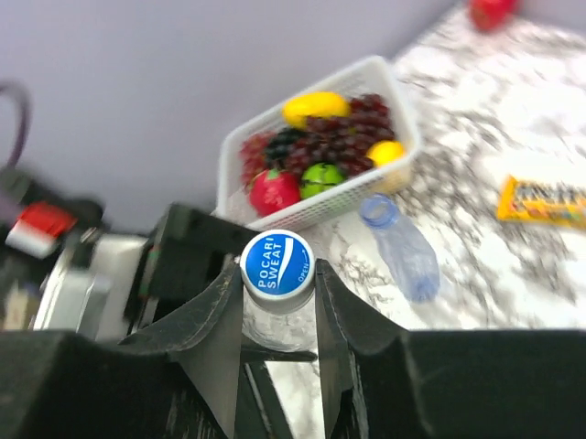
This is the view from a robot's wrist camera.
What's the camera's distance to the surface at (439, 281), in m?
0.484 m, roughly.
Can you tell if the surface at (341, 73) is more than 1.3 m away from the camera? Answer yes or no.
no
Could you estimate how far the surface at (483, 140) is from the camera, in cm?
56.1 cm from the camera.
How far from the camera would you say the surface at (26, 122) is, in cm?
58.0 cm from the camera.
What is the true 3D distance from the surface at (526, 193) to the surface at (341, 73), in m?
Close to 0.369 m.
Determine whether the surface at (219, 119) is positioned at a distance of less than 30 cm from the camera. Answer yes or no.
no
